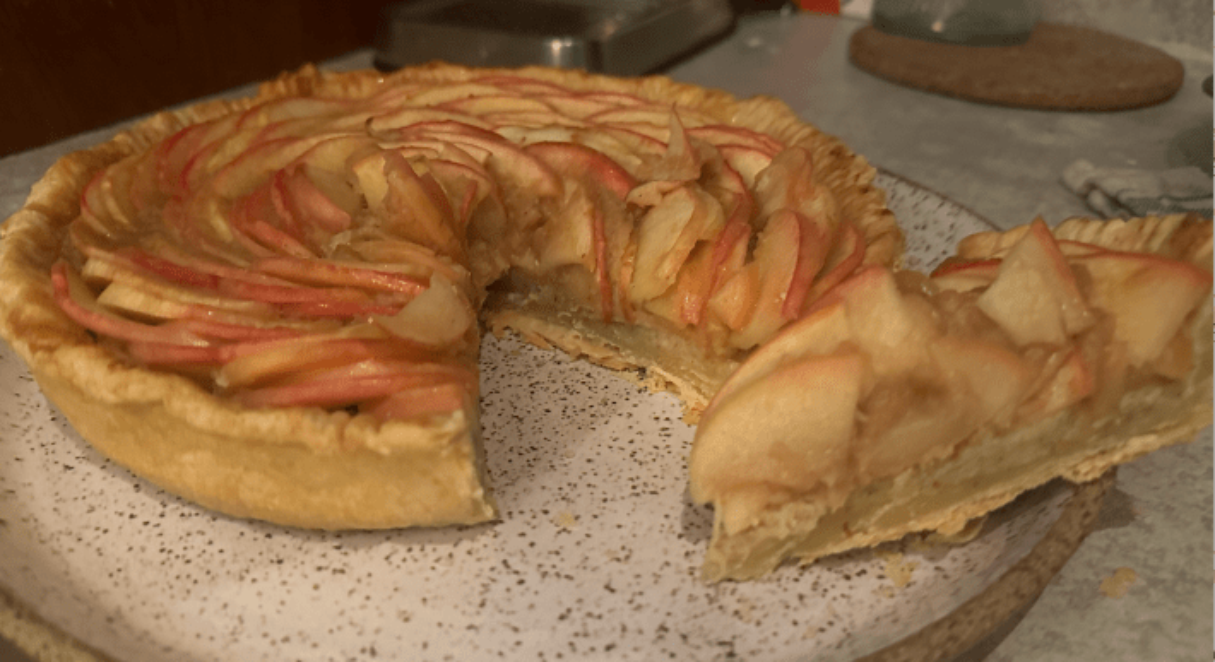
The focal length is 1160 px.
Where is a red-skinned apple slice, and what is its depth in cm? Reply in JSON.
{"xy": [341, 390], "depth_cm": 29.8}
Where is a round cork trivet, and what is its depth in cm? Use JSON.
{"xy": [1027, 67], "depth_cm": 62.5}
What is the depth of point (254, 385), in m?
0.303
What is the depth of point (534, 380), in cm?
36.4
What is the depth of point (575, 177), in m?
0.378
